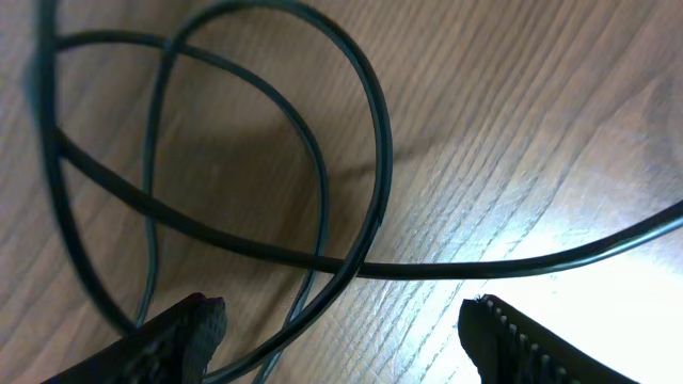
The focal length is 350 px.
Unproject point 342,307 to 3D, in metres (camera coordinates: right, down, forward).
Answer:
(-0.001, 0.053, 0.160)

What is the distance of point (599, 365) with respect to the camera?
2.36 inches

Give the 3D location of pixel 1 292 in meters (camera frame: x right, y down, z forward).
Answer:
(-0.179, 0.052, 0.180)

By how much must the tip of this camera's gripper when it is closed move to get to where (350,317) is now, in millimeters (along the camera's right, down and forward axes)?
(4, 24, 64)

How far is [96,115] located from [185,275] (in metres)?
0.091

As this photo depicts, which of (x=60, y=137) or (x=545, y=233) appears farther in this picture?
(x=60, y=137)

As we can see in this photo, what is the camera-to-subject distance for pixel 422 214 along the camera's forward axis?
0.507 feet

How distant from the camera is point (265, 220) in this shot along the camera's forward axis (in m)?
0.162

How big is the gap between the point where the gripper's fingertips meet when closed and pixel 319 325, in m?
0.073

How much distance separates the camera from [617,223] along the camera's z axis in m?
0.146

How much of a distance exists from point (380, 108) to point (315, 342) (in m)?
0.112

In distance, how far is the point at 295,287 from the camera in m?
0.162

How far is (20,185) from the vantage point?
0.176 metres

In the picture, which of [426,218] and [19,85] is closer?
[426,218]

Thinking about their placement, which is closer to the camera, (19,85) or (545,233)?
(545,233)

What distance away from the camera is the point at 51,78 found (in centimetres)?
17.2

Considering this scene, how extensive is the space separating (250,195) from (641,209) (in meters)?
0.171

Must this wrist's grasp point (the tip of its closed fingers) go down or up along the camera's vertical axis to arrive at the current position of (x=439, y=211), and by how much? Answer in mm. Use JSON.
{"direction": "up", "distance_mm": 25}

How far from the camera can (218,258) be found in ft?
0.543

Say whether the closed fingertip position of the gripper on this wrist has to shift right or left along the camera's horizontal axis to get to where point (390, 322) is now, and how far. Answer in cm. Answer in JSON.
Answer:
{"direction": "right", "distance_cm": 2.2}

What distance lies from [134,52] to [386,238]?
0.150 metres

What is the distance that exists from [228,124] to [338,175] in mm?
57

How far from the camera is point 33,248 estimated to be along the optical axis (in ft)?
0.580

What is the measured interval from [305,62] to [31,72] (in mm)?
142

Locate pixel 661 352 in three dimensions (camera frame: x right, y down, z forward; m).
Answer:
(0.135, 0.068, 0.146)
